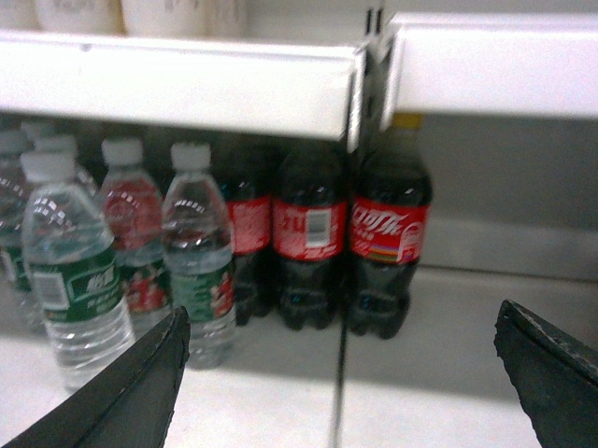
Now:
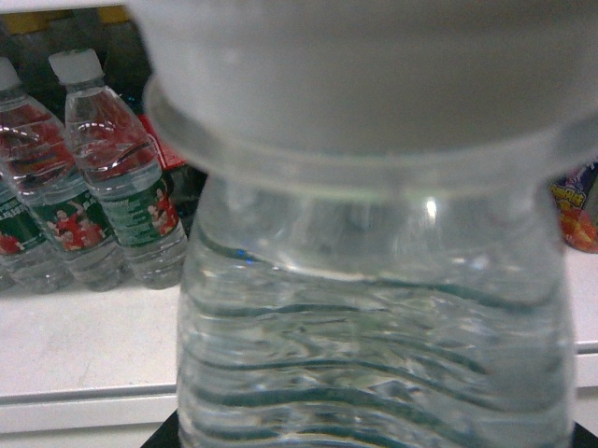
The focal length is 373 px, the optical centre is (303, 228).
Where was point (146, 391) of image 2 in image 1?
out of view
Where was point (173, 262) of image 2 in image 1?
[216, 345]
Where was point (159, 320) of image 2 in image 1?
[188, 403]
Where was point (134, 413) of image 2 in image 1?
out of view
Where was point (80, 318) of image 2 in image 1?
hidden
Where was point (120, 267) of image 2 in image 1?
hidden
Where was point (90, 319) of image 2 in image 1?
hidden
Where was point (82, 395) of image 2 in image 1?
out of view
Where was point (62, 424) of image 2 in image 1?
out of view
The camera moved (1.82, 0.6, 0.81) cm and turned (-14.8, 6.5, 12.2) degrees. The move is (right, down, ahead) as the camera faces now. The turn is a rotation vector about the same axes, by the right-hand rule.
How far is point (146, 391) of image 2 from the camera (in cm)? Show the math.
Same point in image 1: out of view, so can't triangulate
Estimated depth ~ 30.3 cm
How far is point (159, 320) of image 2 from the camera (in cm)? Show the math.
Same point in image 1: (188, 403)
Lens distortion: small
Without the rotation = (188, 403) rotated by (14.8, -6.5, -12.2) degrees = (181, 323)
Shift in x = 181 - 159 = 22 px
Pixels from centre = 181 - 303 = -122 px
Depth = (focal length * move right - pixels from centre * move ahead) / shift = (373 * 1.82 - (-122) * 0.81) / 22 = (678.86 - (-98.82)) / 22 = 777.68 / 22 = 35.3 cm
